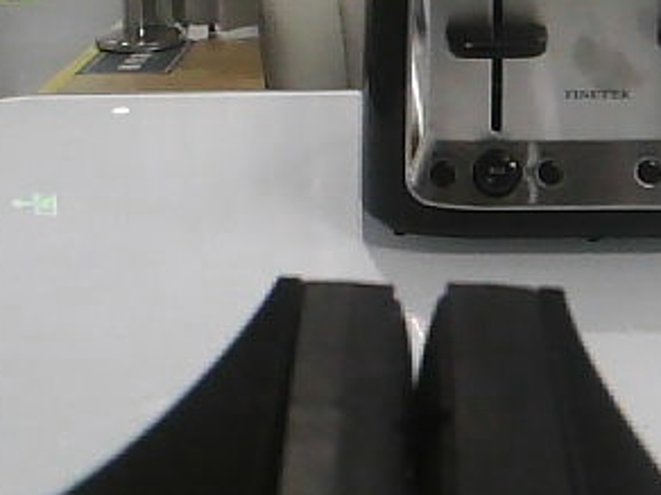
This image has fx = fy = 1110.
Query: I want the one farther from the camera, the spot at column 352, row 401 or the spot at column 424, row 37.
Result: spot at column 424, row 37
Query: I want the one farther from the camera, the spot at column 320, row 432 or the spot at column 469, row 161.
Result: spot at column 469, row 161
Query: I want the one farther from the camera, the spot at column 293, row 403 or the spot at column 89, row 107.
Result: spot at column 89, row 107
Query: Work out how far the spot at column 503, row 414 is from the camera's viewpoint. (in cm) Just the number.
Result: 9.4
